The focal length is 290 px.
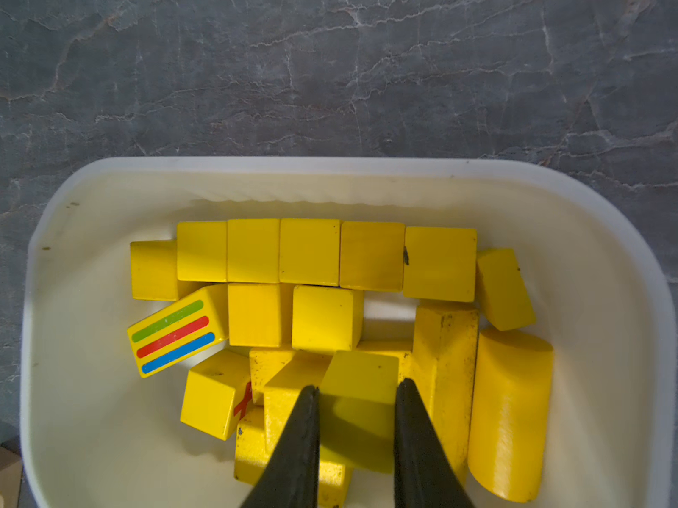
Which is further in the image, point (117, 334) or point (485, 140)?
point (117, 334)

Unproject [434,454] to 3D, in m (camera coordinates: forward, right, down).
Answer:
(0.066, 0.022, 0.043)

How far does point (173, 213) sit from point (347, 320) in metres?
0.114

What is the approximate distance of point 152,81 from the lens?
20.2cm

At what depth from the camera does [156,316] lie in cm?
16.3

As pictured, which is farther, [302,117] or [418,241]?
[302,117]

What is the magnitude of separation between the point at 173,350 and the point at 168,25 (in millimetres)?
201

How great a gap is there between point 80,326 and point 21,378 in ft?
0.095

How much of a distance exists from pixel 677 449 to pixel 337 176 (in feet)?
0.650

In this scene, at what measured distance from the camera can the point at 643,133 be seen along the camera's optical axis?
0.130 meters

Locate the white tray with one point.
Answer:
(302, 165)

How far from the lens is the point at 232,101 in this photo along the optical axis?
18.6cm

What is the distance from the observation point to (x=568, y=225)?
9.3cm

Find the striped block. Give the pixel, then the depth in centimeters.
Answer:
(176, 337), 16.0 centimeters

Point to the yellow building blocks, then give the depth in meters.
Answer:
[309, 251], 0.142 meters

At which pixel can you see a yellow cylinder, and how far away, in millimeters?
[511, 414], 117 millimeters

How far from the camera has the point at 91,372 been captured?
169 millimetres

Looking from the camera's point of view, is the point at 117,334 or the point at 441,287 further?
the point at 117,334

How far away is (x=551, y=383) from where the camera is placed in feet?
0.387

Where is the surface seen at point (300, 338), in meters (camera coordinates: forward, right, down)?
(0.146, -0.019, 0.039)

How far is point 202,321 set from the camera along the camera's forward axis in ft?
0.512
